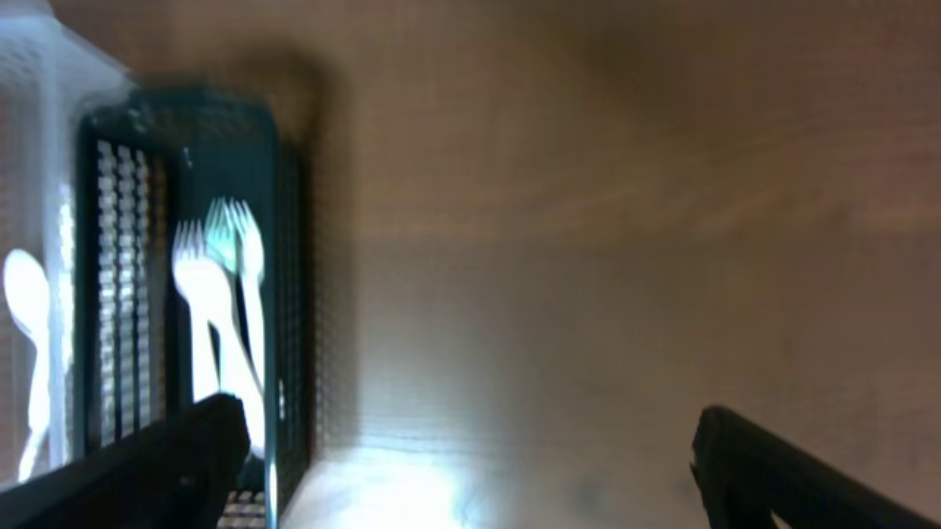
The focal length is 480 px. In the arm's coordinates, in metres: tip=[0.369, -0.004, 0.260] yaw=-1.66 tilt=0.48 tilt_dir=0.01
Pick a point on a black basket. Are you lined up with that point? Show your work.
Black basket: pixel (203, 130)
Going straight down, the gripper lands at: (486, 327)
Offset right in the picture: about -0.198 m
Offset up in the picture: about 0.140 m
Picture right, in the arm's axes = (cos(yaw), sin(yaw)) = (cos(-1.66), sin(-1.66)) = (-0.089, -0.996)
Picture up, in the arm's axes = (-sin(yaw), cos(yaw)) = (0.996, -0.089)
Move = offset right * picture right + offset up * picture up = -0.198 * (-0.089, -0.996) + 0.140 * (0.996, -0.089) = (0.157, 0.185) m
Goal = tip + move = (0.369, -0.004) + (0.157, 0.185) = (0.526, 0.181) m
Distance to move = sqrt(0.157^2 + 0.185^2) = 0.243 m
Lined up (within 0.02 m)? 0.243 >= 0.02, so no
